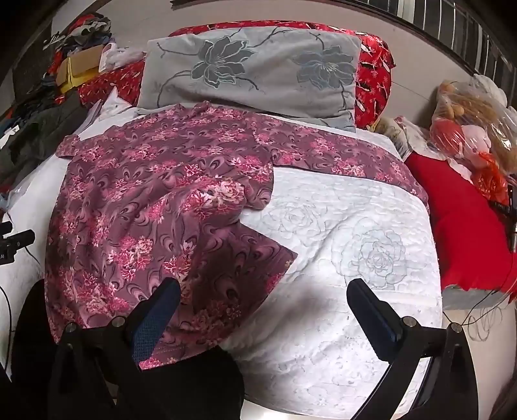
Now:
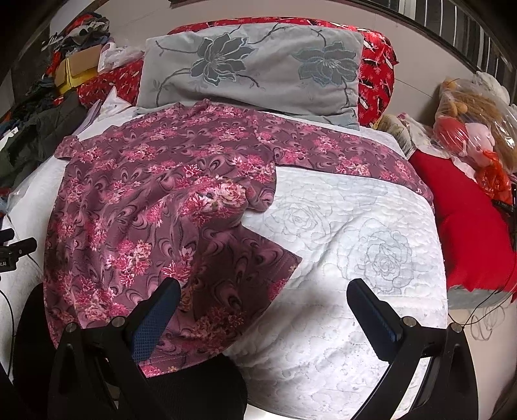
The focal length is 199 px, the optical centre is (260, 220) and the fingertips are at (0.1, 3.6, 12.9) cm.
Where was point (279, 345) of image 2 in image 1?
[275, 337]
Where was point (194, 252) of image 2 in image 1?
[194, 246]
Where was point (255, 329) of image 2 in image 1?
[252, 321]
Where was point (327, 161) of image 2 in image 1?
[323, 162]
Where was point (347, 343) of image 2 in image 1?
[341, 337]
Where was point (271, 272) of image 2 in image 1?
[268, 266]
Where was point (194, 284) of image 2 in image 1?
[194, 278]
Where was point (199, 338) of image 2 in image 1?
[198, 331]
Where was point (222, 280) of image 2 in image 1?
[221, 274]
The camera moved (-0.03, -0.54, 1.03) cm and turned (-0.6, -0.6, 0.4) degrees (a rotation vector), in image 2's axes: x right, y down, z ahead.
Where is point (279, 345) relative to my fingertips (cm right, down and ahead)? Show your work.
Same point in image 1: (275, 337)
Lens distortion: too large to triangulate
Estimated depth ≈ 16.5 cm
Right of the camera ≈ 1.9 cm
Down from the camera ≈ 12.1 cm
Offset = (right, down, depth) - fingertips = (1.9, 12.1, 16.5) - (0.1, 3.6, 12.9) = (1.8, 8.5, 3.6) cm
If I closed now, would that point be between the fingertips? no
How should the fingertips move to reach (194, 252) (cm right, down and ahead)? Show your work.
Same point in image 1: (194, 246)
Lens distortion: small
Corrected for the turn = (194, 246) rotated by (0.6, 0.6, -0.4) degrees = (197, 244)
Shift in y = 244 - 252 = -8 px, too small to triangulate
Estimated depth ≈ 16.6 cm
Right of the camera ≈ -5.8 cm
Down from the camera ≈ 2.8 cm
Offset = (right, down, depth) - fingertips = (-5.8, 2.8, 16.6) - (0.1, 3.6, 12.9) = (-5.9, -0.8, 3.7) cm
If I closed now, would that point be between the fingertips? no
